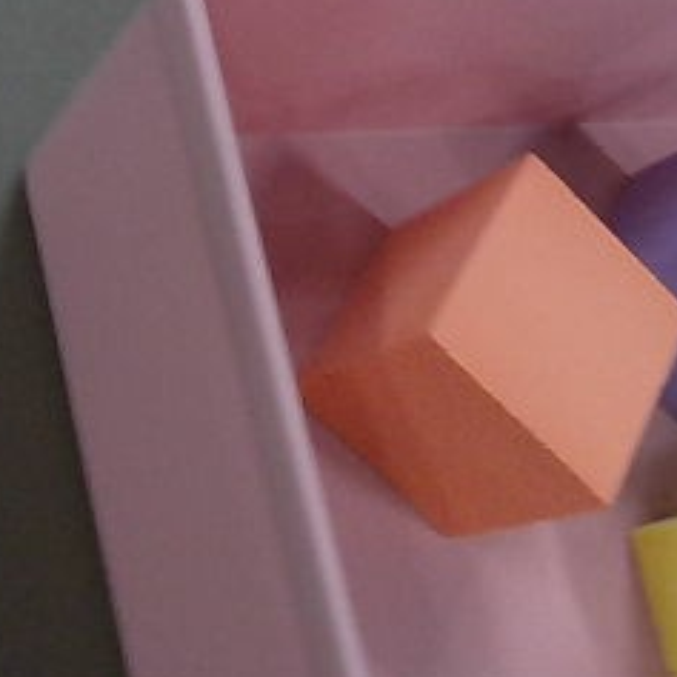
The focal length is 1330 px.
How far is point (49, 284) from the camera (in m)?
0.308
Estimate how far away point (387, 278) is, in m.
0.343
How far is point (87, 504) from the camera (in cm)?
30.5
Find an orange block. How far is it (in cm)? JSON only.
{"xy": [498, 355], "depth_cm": 30.2}
